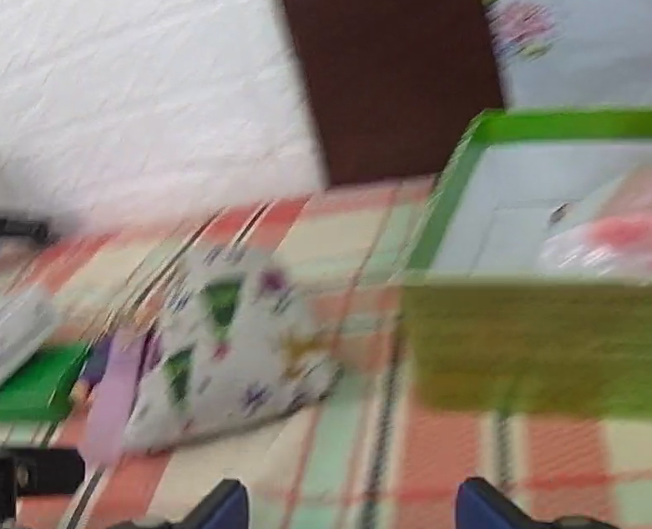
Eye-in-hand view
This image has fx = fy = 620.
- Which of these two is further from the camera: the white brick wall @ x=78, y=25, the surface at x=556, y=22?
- The white brick wall @ x=78, y=25.
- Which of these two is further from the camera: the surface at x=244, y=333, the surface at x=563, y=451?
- The surface at x=244, y=333.
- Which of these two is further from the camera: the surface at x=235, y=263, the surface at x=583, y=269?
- The surface at x=235, y=263.
